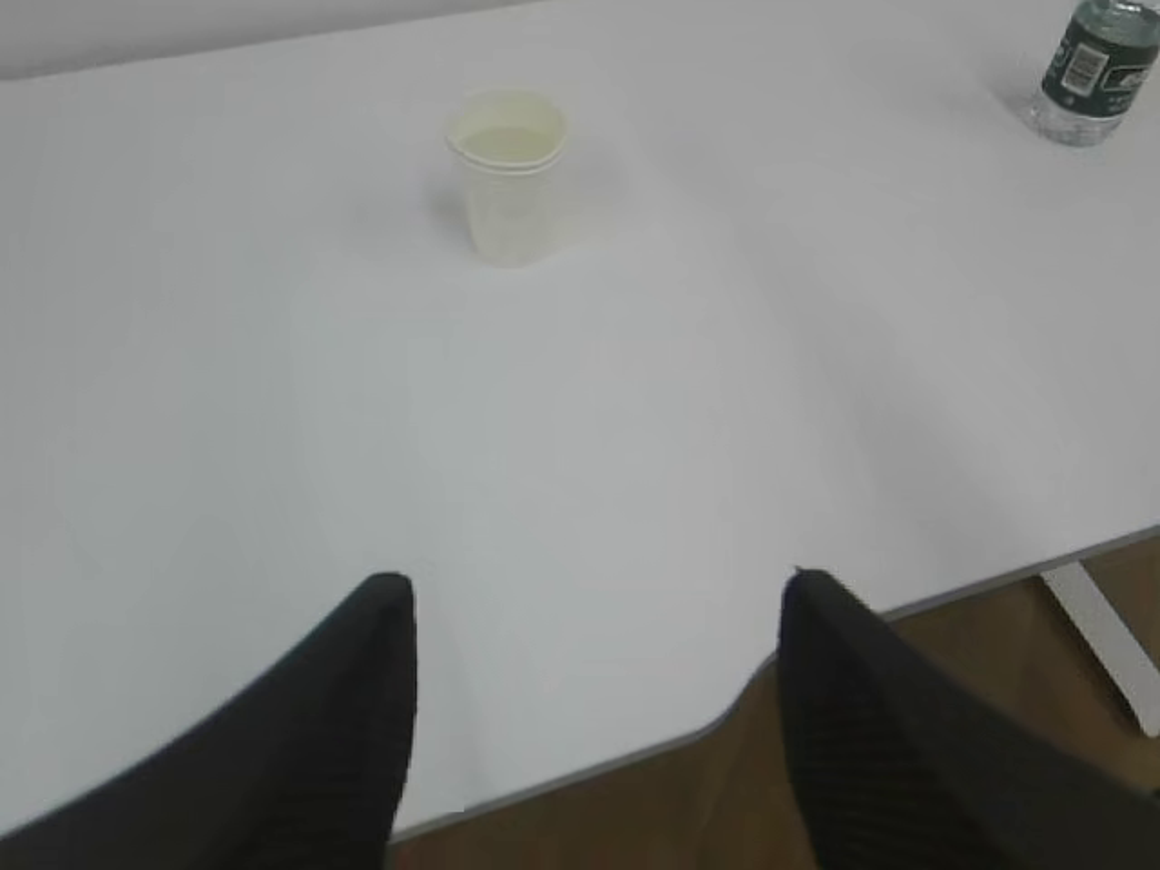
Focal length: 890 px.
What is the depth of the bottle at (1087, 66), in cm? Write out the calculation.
Physical size ~ 5.8 cm
Endpoints: (1057, 52), (1138, 91)
Size in the image = sqrt((1138 - 1057)**2 + (91 - 52)**2) = 90 px
Depth = focal length * physical size / size in the image = 890 * 5.8 / 90 = 57.4 cm
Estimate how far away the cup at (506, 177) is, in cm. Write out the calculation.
Physical size ~ 10.2 cm
Endpoints: (506, 91), (506, 265)
Size in the image = 265 - 91 = 174 px
Depth = focal length * physical size / size in the image = 890 * 10.2 / 174 = 52.2 cm
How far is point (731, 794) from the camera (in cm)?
107.2
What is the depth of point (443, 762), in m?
0.379
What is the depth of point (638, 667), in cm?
40.5
